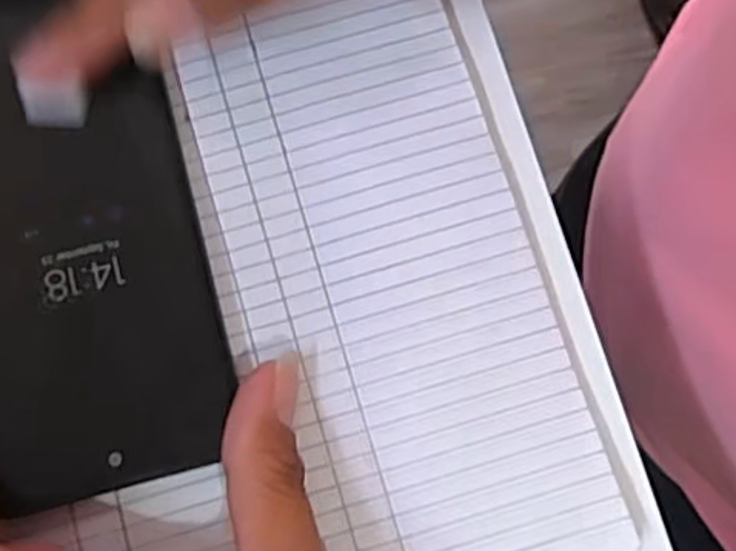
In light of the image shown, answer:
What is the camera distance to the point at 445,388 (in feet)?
0.82

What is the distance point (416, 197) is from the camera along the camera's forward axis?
0.854 ft

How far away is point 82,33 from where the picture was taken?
0.795 feet

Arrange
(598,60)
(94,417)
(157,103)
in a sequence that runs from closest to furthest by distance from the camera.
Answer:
(94,417) < (157,103) < (598,60)

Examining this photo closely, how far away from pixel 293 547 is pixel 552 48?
1311 mm

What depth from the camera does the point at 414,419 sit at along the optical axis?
24.7 centimetres

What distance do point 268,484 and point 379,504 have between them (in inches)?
1.51

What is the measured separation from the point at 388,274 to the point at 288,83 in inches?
2.64

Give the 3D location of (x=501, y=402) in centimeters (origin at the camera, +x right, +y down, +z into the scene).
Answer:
(3.8, 3.6, 24.9)

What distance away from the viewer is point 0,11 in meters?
0.26

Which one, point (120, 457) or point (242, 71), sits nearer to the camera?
point (120, 457)

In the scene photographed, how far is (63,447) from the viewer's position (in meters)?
0.23

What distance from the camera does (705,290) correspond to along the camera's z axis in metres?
0.30

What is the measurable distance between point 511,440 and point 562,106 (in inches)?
48.57

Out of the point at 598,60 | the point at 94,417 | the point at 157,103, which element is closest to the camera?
the point at 94,417

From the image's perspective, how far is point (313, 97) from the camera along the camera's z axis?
0.27m

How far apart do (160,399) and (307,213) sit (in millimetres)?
69

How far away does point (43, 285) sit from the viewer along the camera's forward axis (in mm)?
241

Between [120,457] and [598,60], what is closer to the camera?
[120,457]

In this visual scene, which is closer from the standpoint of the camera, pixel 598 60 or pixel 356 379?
pixel 356 379

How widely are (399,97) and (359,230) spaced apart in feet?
0.14

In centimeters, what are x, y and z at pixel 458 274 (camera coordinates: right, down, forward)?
(2.6, 0.0, 25.6)

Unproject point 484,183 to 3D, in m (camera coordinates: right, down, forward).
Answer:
(0.035, -0.028, 0.262)
